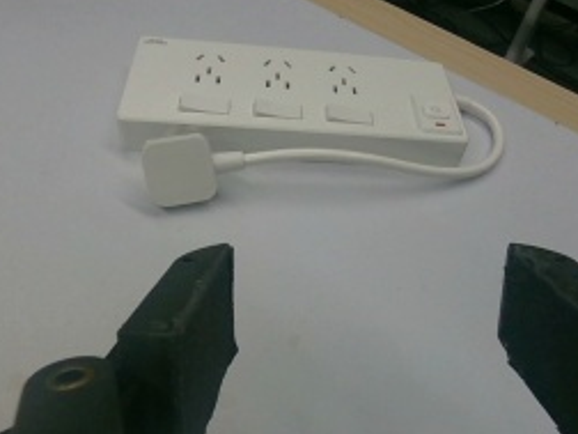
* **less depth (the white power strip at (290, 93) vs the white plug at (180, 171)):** white plug
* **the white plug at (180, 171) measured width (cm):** 3.6
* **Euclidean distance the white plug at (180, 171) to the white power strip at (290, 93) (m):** 0.096
